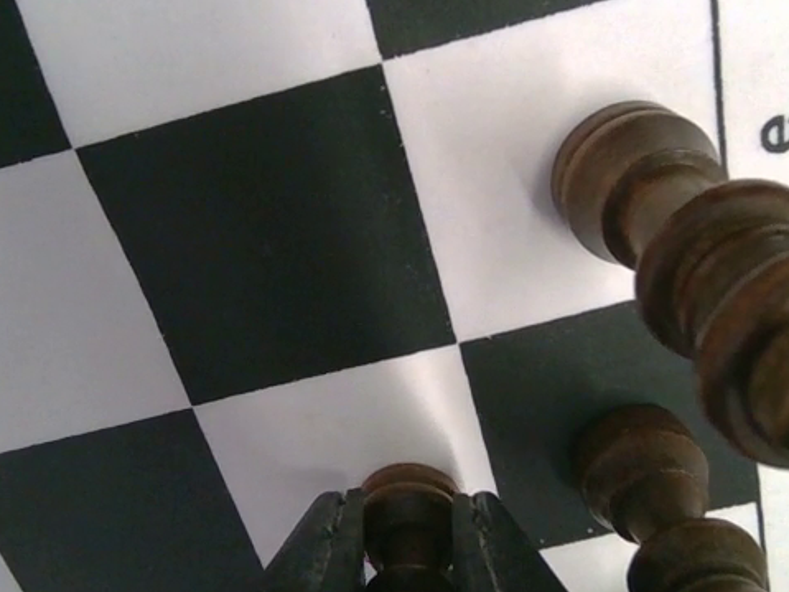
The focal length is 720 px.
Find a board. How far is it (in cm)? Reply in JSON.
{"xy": [140, 264], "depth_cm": 8.9}
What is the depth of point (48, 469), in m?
0.100
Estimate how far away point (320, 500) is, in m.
0.087
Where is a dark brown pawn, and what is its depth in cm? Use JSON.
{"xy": [697, 571], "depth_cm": 7.3}
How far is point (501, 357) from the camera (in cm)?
9.5
